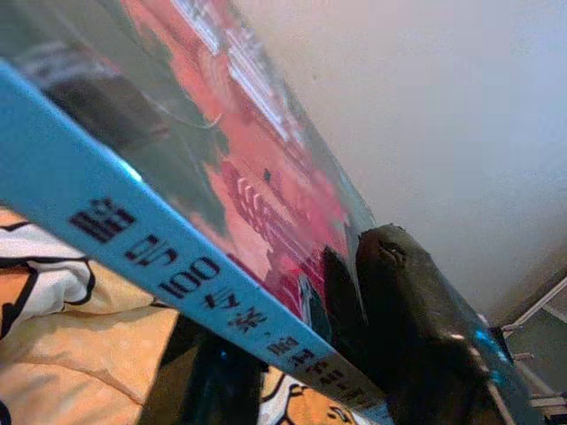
Hey, which is nearer the camera, point (267,183) or point (74,133)? -> Looks like point (74,133).
Say which is nearer to the lens: point (386,265) or point (104,349). -> Point (386,265) sits closer.
For this image, determine the depth of point (419,303). Report lengths in centimeters. -> Roughly 6.2 cm.
If I'm looking through this camera, how far away is point (423,305), in centimeters? -> 6.2 cm or so.
